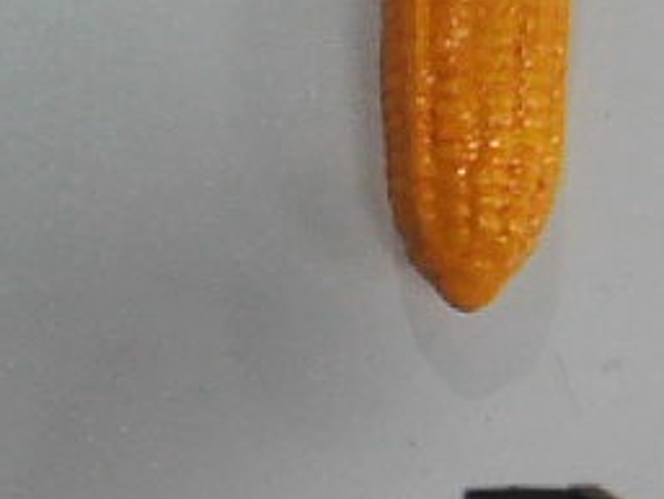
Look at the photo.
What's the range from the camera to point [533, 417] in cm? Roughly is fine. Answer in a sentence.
Its depth is about 31 centimetres.
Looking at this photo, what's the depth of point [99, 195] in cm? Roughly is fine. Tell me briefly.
Roughly 31 centimetres.
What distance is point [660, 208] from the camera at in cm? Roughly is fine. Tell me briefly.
Close to 33 centimetres.
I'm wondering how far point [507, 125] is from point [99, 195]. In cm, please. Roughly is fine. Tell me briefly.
Just about 10 centimetres.
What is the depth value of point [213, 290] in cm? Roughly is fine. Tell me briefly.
Around 31 centimetres.
